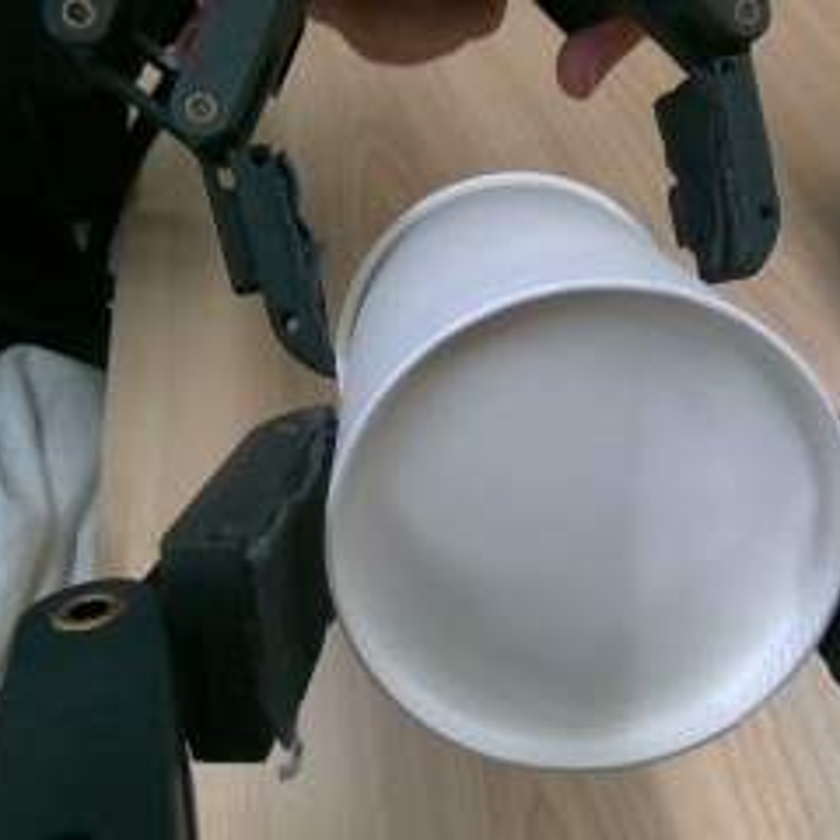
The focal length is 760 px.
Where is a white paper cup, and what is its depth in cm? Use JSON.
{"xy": [593, 509], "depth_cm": 7.6}
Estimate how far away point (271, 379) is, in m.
0.28
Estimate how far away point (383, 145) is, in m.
0.34
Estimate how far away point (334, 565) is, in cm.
7.6
